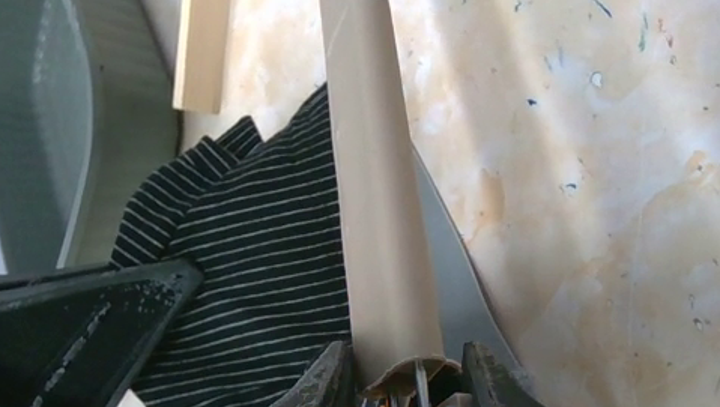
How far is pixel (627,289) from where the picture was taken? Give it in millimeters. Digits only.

192

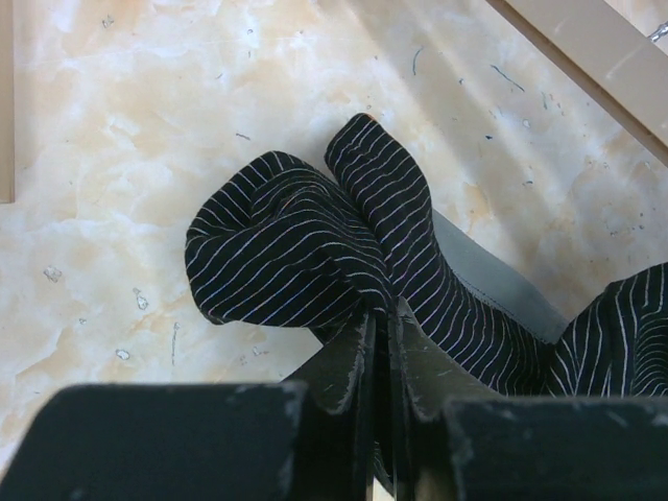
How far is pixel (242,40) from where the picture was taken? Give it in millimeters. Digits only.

235

